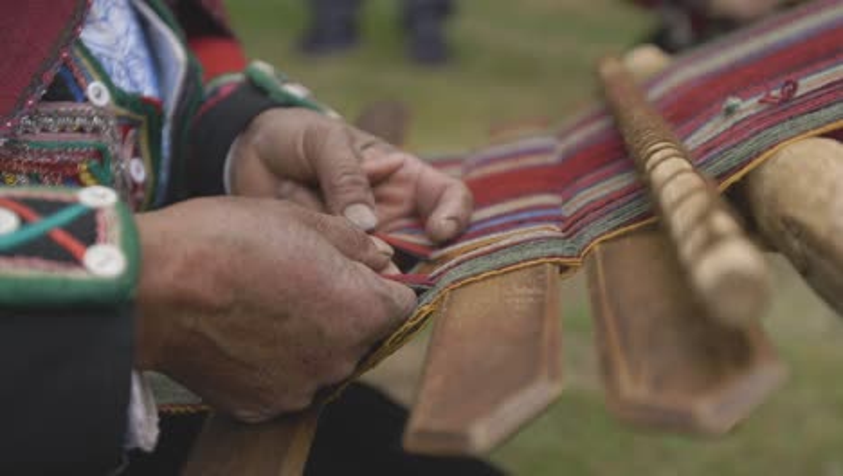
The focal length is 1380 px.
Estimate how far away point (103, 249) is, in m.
0.618
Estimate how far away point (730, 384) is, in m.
0.568
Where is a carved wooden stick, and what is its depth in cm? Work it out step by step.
Position in the image: (688, 208)
Opposite edges: (606, 60), (753, 321)
Span in pixels = sqrt((753 - 606)**2 + (321 - 60)**2) = 300 px
Physical span ~ 13.0 cm
Depth = focal length * physical span / span in pixels = 1380 * 13.0 / 300 = 59.8 cm
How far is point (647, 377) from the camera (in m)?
0.579
